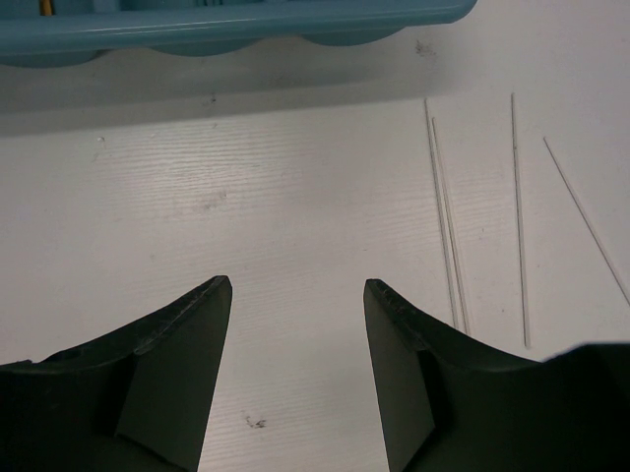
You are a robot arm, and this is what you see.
> depth of pixel x=176, y=59
Answer in a sentence.
Its depth is about 321 mm.
> Say the depth of pixel x=177, y=83. Answer in a sentence.
Pixel x=177, y=83 sits about 320 mm away.
> Pixel x=459, y=156 to pixel x=176, y=59, how far? Tell me briefly.
Just about 258 mm.
